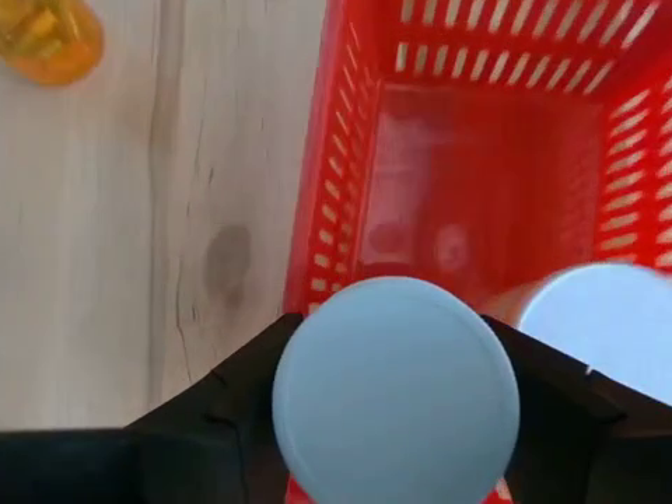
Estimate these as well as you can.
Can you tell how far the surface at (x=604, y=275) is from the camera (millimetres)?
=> The depth is 103 millimetres.
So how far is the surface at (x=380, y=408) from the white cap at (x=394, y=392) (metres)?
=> Just about 0.003 metres.
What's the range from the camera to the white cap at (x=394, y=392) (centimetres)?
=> I'd estimate 6.7 centimetres.
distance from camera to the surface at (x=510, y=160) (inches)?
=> 6.8 inches, roughly.
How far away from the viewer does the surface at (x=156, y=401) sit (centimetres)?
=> Maybe 17.1 centimetres.
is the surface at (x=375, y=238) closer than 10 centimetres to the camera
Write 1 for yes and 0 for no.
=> 0
